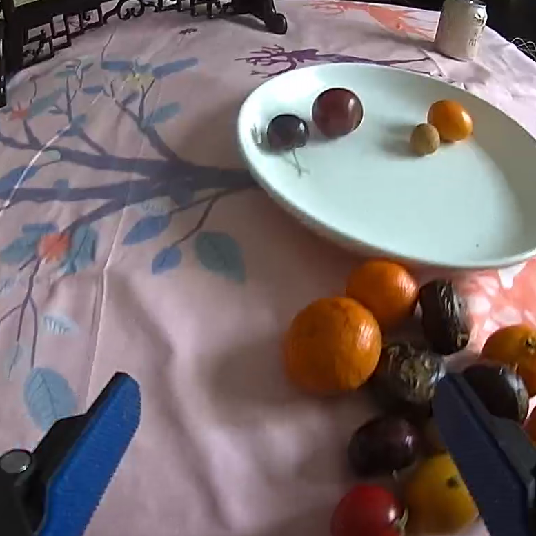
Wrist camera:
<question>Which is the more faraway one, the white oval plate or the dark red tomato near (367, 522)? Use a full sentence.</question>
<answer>For the white oval plate versus the dark red tomato near (367, 522), the deeper object is the white oval plate.</answer>
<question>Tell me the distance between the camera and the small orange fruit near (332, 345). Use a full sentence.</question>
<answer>The small orange fruit near (332, 345) lies at roughly 0.179 m from the camera.</answer>
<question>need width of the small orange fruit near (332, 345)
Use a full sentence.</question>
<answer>Side to side, the width of the small orange fruit near (332, 345) is about 0.045 m.</answer>
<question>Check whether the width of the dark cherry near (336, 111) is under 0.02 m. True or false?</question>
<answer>false</answer>
